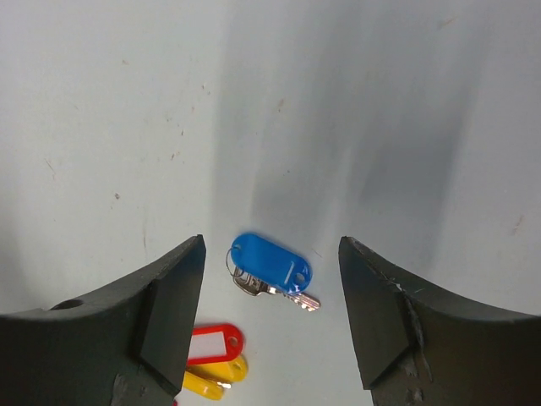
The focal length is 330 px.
* **pixel (166, 65) observed depth:** 0.190 metres
* **real distance pixel (347, 85) to pixel (166, 65):** 0.106 metres
* **measured depth of pixel (80, 121):** 0.226 metres
* **pixel (187, 288) camera depth:** 0.118 metres
